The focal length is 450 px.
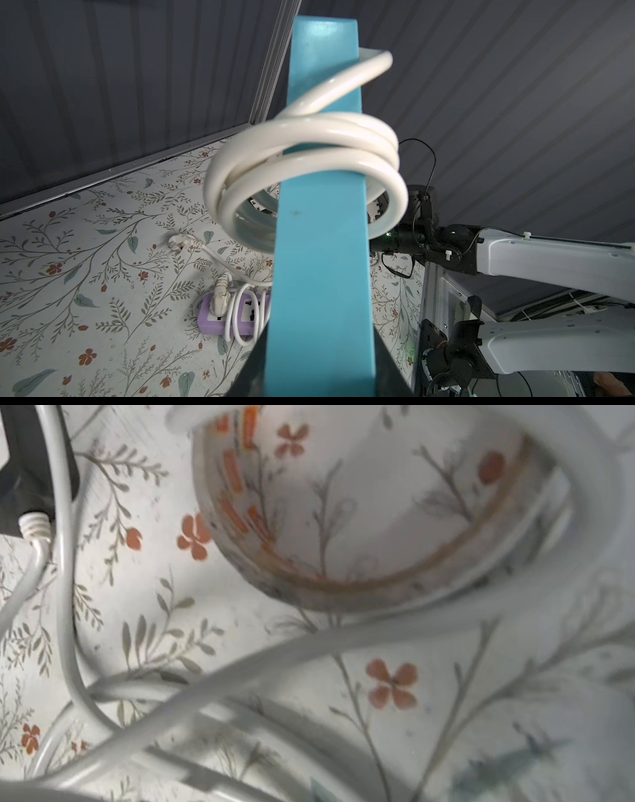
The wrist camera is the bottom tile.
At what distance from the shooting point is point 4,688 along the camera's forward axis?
0.657ft

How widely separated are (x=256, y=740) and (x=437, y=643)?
0.061m

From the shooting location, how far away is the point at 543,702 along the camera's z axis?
12.7cm

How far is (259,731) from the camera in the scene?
145mm

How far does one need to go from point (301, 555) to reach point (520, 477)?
0.061 meters

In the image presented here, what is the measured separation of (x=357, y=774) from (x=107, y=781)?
103 mm

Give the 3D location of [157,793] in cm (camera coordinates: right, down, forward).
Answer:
(-6.0, 6.7, 16.5)

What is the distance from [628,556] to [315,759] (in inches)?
3.35

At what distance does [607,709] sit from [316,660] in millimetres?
64

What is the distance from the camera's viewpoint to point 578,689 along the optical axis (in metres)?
0.125

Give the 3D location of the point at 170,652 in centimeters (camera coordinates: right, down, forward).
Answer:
(-5.5, 1.7, 16.5)

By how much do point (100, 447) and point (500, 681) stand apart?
167mm

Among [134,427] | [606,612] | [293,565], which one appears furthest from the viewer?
[134,427]

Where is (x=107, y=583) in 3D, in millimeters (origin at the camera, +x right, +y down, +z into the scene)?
(-88, -7, 177)

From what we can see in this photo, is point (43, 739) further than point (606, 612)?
Yes

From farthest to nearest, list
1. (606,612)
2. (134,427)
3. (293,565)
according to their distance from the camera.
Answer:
(134,427) → (293,565) → (606,612)

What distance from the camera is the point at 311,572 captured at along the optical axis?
14.5 cm

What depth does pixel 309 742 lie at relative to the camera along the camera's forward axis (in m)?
0.145

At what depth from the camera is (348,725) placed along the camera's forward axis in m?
0.142

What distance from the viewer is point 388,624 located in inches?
5.21

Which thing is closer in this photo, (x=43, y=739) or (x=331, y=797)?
(x=331, y=797)

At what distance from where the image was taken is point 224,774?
0.478 ft
